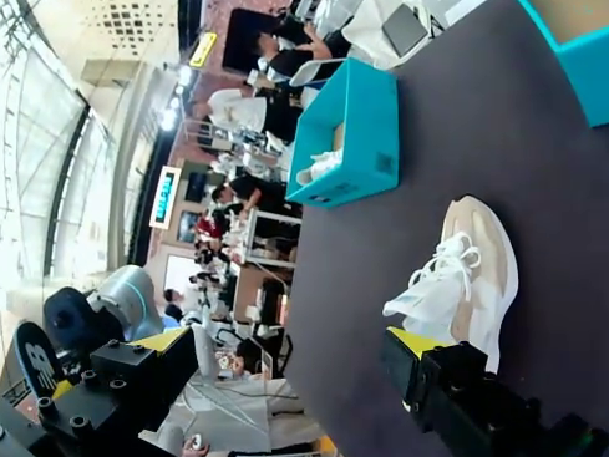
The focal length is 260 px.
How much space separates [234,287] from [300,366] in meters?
2.316

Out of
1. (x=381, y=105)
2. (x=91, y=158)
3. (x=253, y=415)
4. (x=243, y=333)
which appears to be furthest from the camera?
(x=91, y=158)

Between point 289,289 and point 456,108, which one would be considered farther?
point 289,289

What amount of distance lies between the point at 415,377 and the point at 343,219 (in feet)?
2.214

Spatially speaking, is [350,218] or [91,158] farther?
[91,158]

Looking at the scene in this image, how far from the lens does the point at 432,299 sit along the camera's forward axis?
22.7cm

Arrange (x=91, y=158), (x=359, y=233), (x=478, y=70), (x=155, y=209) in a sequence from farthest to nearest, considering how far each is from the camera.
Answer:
(x=155, y=209) > (x=91, y=158) > (x=359, y=233) > (x=478, y=70)

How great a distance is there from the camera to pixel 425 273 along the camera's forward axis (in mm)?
285

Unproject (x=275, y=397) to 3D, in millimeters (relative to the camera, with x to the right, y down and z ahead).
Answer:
(-125, 798, 1047)

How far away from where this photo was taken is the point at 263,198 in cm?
310.1

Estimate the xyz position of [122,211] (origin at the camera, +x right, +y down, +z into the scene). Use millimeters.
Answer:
(-4640, -487, 5550)

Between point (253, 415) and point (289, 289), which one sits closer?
point (253, 415)

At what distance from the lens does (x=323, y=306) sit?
2.458ft

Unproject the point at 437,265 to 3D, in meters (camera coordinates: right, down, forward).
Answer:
(0.162, 0.044, 0.288)

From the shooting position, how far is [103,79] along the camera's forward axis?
4055 millimetres

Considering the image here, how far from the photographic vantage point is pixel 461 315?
0.734 ft

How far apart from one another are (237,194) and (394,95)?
270.8 cm

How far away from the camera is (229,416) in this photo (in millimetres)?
916

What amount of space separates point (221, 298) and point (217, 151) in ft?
15.745

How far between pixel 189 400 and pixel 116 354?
1257 millimetres

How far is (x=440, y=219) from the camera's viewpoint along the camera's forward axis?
1.320 feet

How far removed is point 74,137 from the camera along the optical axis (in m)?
3.899

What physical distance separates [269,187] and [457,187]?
288.8 centimetres
